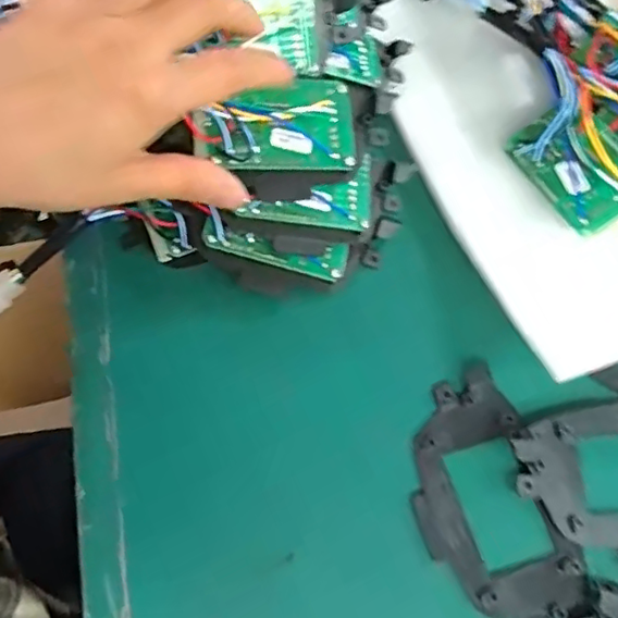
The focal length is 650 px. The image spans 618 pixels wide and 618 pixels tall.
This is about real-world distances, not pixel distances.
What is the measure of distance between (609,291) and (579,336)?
34mm

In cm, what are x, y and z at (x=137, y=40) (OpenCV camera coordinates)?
(-7.0, -10.9, 25.1)

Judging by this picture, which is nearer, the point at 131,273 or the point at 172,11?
the point at 172,11

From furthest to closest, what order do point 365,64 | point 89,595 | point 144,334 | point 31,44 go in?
point 365,64
point 144,334
point 89,595
point 31,44

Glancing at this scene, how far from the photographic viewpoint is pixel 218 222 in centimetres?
33.6

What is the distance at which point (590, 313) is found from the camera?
0.330 meters

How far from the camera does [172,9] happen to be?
0.839 feet

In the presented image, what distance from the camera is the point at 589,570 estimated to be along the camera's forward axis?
308 mm

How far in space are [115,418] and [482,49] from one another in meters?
0.312

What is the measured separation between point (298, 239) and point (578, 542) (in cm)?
19.4

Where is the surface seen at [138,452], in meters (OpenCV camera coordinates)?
(-0.083, 0.068, 0.322)

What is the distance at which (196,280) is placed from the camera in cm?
34.9

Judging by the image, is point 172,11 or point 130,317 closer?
point 172,11

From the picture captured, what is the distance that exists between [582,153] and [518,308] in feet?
0.326

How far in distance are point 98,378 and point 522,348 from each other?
0.218 meters

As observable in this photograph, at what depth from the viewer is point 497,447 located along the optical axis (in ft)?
1.079

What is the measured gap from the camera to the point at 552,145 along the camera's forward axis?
14.21 inches

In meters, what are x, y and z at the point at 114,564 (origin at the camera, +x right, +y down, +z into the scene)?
(-0.088, 0.113, 0.306)

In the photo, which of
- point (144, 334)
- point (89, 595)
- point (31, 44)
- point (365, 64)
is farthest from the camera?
point (365, 64)

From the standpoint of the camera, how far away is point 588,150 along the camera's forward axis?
13.95 inches

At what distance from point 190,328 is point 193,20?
0.507 ft

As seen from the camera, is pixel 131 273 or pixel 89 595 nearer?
pixel 89 595

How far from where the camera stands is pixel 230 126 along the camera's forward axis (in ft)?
1.034
